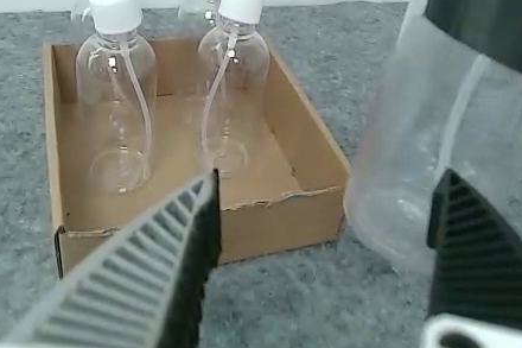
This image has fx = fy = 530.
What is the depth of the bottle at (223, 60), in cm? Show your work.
Actual span: about 4.6 cm
Endpoints: (199, 60), (268, 60)
Span in pixels = 268 - 199 = 69 px
Distance = focal length * actual span / span in pixels = 530 * 4.6 / 69 = 35.3 cm
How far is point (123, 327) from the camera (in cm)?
8.2
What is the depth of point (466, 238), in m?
0.096
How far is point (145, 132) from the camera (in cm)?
35.9
